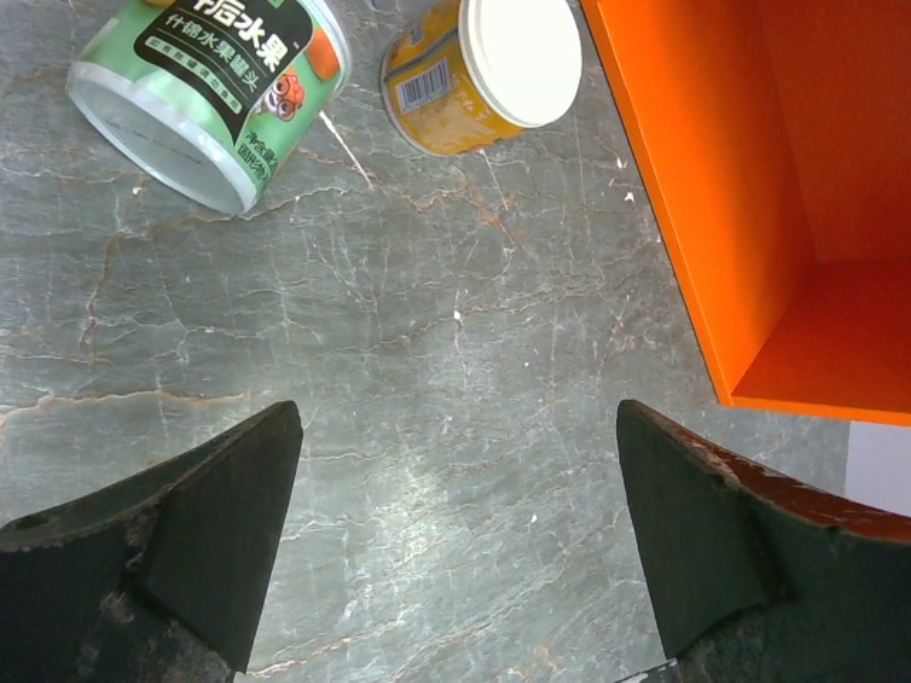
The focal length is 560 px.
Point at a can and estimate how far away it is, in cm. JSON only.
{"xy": [478, 71], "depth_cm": 22.1}
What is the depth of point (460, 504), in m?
0.308
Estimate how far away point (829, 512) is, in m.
0.074
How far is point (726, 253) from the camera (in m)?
0.463
